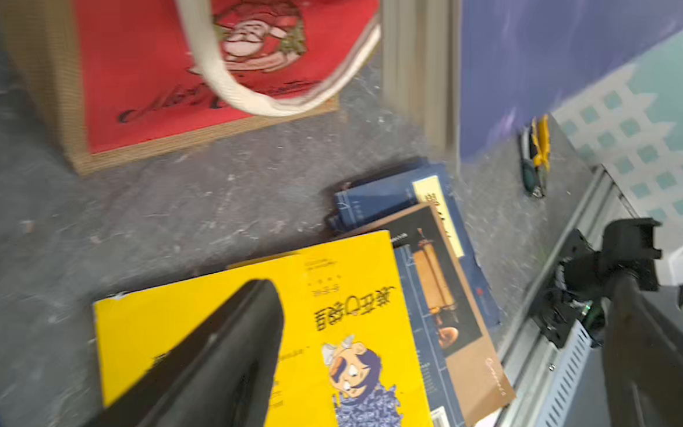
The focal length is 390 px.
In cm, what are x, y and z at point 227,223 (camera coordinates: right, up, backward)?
(-10.0, -0.8, -39.0)

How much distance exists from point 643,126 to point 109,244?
0.765 meters

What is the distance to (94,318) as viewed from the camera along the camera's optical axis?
1.102ft

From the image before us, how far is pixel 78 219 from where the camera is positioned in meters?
0.352

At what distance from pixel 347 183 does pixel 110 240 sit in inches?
8.64

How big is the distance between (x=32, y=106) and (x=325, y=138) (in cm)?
24.7

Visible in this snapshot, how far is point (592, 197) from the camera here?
63.7 centimetres

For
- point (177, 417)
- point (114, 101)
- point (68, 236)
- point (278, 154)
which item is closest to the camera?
point (177, 417)

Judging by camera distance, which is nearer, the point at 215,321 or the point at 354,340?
the point at 215,321

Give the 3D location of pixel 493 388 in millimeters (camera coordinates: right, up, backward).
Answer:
(165, -177, -404)

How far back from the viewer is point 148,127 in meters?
0.339

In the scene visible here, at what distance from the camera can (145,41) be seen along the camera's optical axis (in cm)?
24.8

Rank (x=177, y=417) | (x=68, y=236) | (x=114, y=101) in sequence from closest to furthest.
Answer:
1. (x=177, y=417)
2. (x=114, y=101)
3. (x=68, y=236)

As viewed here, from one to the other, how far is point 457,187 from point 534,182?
0.150 m

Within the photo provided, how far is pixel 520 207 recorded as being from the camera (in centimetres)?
55.8

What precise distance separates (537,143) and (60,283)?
596 mm

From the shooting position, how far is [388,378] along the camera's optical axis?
0.354 metres

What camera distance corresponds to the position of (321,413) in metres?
0.332

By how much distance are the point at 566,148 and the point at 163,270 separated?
652 mm

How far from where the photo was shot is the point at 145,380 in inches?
2.85

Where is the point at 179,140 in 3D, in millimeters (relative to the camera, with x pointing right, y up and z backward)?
(-138, 61, -376)

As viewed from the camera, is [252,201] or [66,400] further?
[252,201]

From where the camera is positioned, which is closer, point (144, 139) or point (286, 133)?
point (144, 139)
